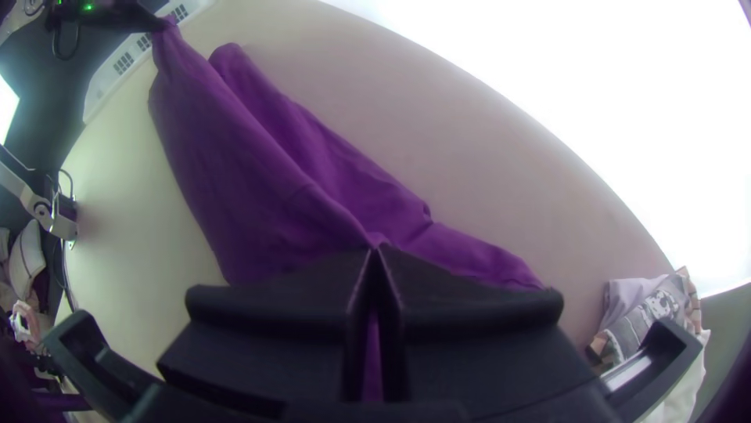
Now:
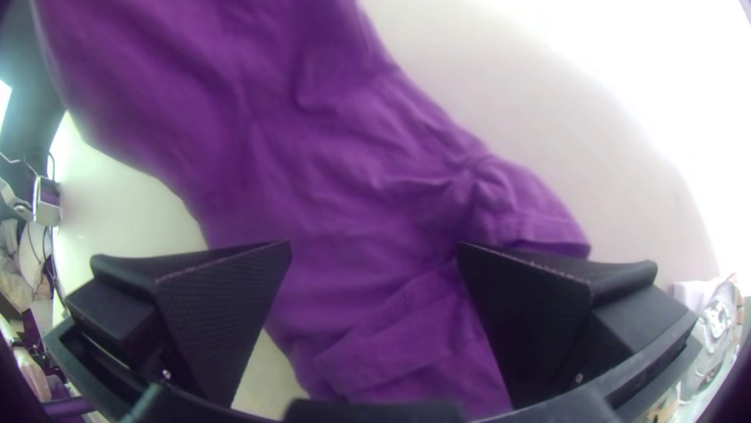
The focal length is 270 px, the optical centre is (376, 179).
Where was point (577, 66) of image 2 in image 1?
[508, 122]
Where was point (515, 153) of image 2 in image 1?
[451, 190]
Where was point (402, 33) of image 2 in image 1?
[376, 108]
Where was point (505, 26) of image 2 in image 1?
[452, 96]
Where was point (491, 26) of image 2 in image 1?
[441, 98]
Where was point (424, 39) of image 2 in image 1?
[391, 112]
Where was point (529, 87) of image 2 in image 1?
[465, 143]
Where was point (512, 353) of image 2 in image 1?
on the gripper
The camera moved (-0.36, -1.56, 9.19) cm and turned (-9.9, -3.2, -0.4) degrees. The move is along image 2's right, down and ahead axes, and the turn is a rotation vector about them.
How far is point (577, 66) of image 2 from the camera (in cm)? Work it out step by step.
Same point in image 1: (508, 122)
Lens distortion: too large to triangulate
Estimated depth ~ 17.4 cm
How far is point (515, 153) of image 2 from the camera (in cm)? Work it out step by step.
Same point in image 1: (451, 190)
Lens distortion: too large to triangulate
Estimated depth ~ 16.1 cm
